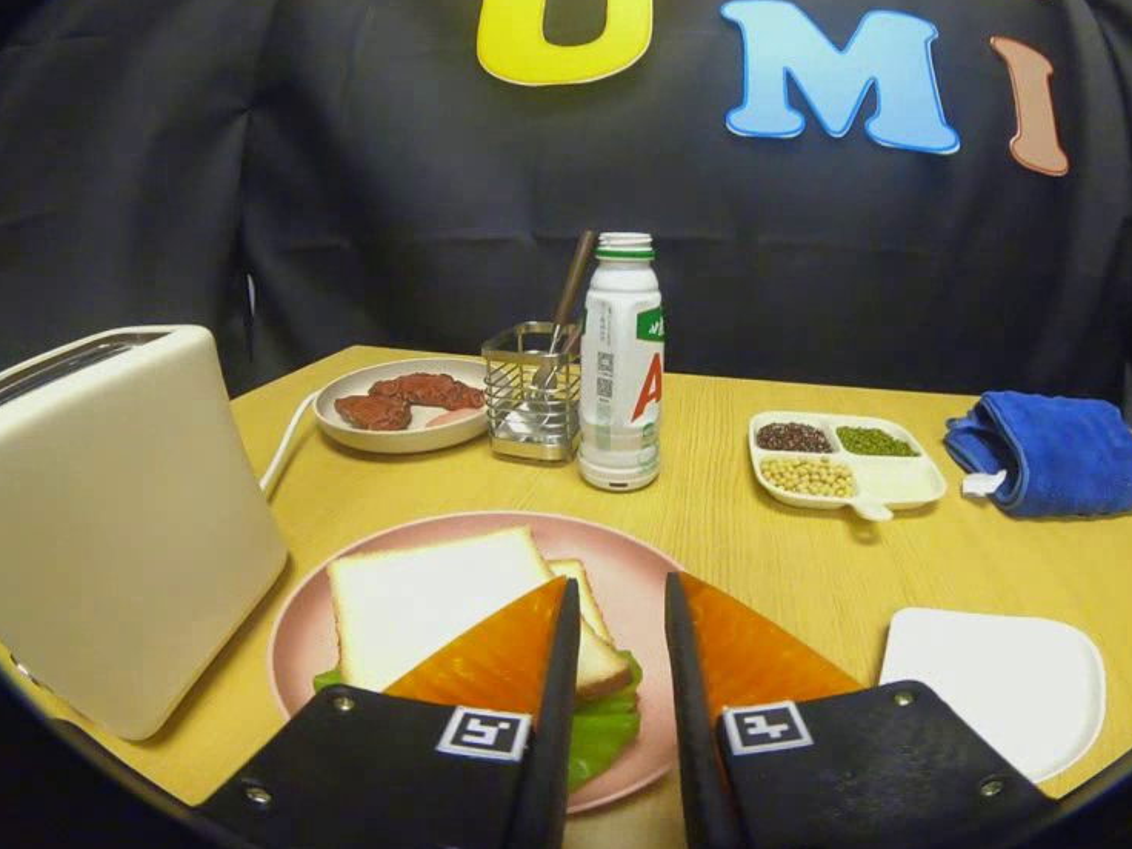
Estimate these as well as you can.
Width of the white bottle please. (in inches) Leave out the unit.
2.2
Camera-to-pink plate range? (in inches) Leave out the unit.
10.5
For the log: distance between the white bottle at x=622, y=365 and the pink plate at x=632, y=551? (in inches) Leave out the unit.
5.5
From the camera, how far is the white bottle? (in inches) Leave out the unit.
13.3
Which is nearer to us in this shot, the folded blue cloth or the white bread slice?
white bread slice
